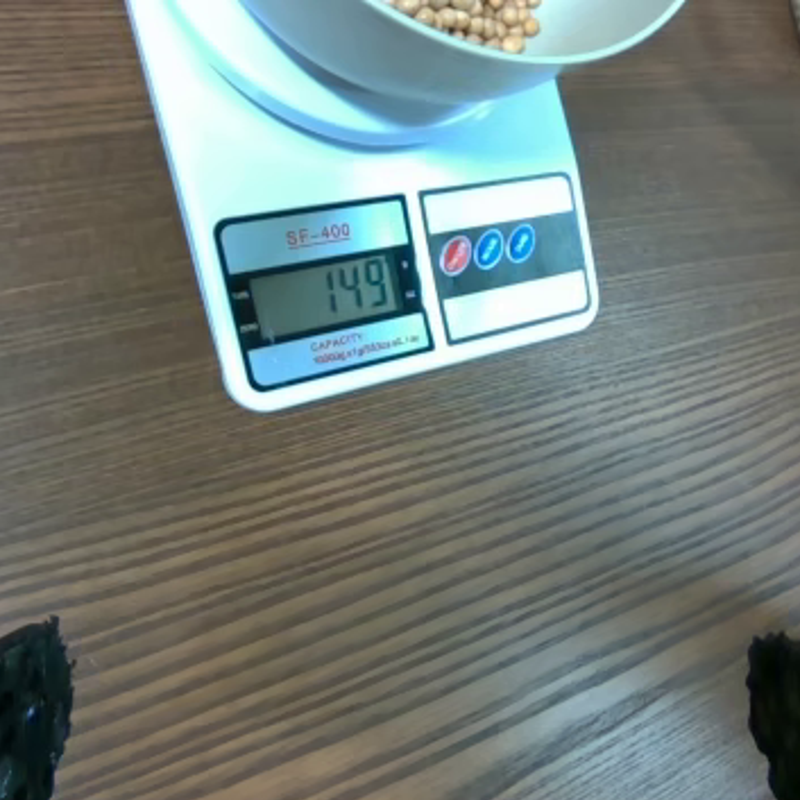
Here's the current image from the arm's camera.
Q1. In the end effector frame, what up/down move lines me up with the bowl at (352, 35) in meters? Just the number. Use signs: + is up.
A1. 0.076

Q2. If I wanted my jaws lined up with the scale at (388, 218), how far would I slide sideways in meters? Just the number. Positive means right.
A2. -0.014

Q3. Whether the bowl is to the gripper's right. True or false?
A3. False.

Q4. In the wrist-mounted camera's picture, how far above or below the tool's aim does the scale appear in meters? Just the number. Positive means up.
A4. 0.020

